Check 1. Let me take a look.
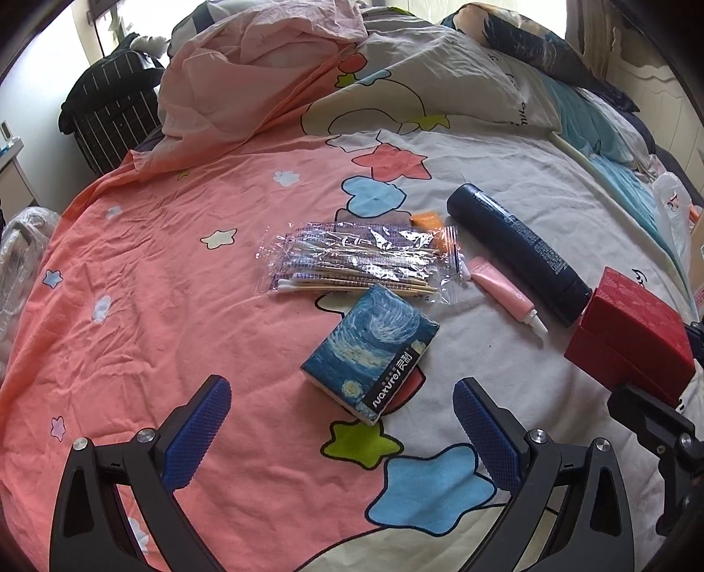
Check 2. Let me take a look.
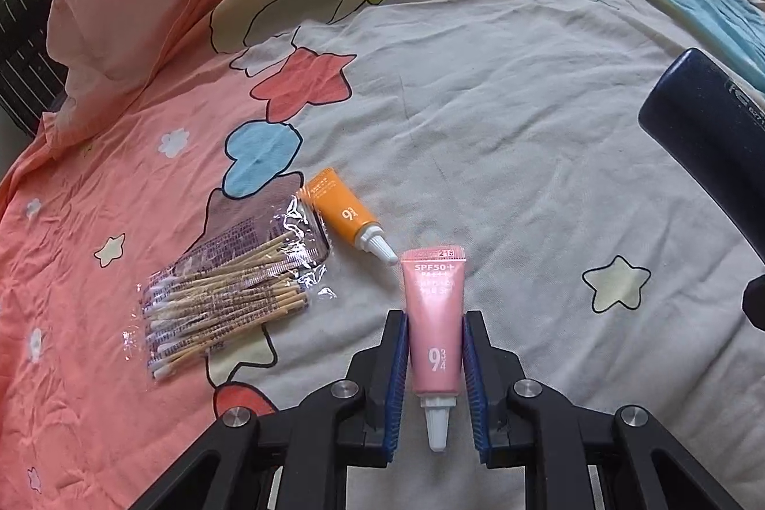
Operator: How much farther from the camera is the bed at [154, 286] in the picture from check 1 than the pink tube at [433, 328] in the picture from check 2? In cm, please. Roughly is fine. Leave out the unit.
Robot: 8
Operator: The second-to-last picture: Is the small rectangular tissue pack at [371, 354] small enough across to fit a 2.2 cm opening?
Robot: Nope.
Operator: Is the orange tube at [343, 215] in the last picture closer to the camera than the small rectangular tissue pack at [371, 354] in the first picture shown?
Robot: Nope.
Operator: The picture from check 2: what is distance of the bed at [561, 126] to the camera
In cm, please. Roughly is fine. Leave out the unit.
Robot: 19
